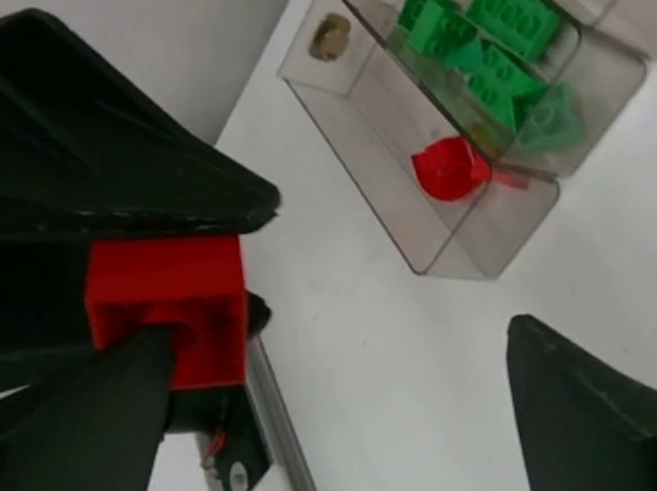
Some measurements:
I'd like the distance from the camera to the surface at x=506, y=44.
15.6 inches
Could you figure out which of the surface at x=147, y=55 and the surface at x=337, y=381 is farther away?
The surface at x=147, y=55
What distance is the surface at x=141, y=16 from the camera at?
28.0 inches
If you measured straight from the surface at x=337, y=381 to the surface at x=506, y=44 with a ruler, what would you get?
11.1 inches
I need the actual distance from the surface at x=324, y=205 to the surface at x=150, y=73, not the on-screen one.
11.9 inches
